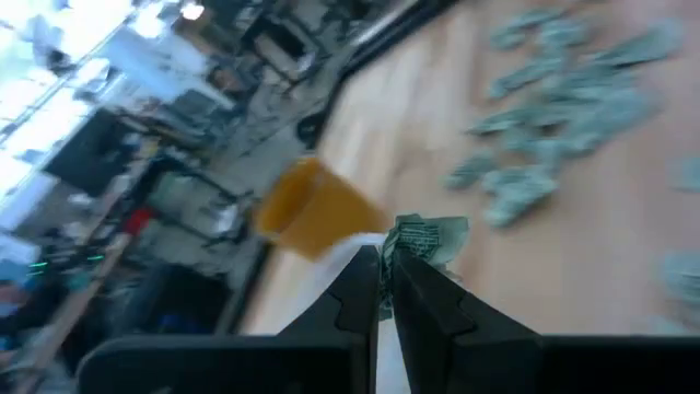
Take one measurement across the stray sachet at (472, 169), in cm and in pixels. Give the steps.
True span ≈ 5.1 cm
Opposite edges: (446, 188), (493, 154)
Span in the image = √((493 − 446)² + (188 − 154)²) = 58 px
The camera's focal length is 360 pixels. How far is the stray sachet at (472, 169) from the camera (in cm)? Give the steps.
Depth = focal length × true span / span in the image = 360 × 5.1 / 58 = 31.7 cm
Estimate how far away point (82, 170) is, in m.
2.676
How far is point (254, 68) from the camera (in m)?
3.866
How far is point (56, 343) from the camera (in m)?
2.338
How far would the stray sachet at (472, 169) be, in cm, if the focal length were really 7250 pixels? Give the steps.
Depth = focal length × true span / span in the image = 7250 × 5.1 / 58 = 637.5 cm
